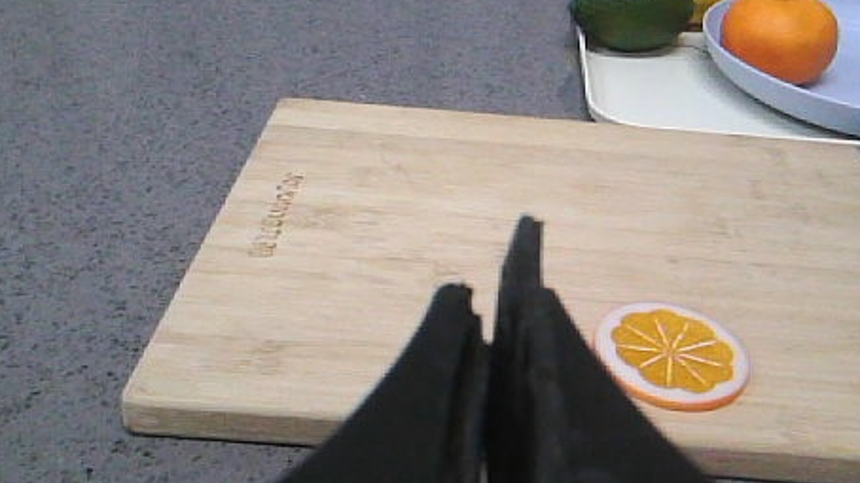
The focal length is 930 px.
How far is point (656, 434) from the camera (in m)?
0.08
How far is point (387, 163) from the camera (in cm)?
47.1
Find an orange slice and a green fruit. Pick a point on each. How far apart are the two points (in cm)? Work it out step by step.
Orange slice: at (675, 358), depth ≈ 35.2 cm
Green fruit: at (631, 4), depth ≈ 63.8 cm
Difference across the image ≈ 17.8 cm
Depth difference = 63.8 − 35.2 = 28.6 cm
Straight-line distance = √(difference across the image² + depth difference²) = √(17.8² + 28.6²) = 33.7 cm
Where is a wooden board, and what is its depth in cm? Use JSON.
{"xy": [358, 207], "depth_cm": 43.4}
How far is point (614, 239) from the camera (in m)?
0.43
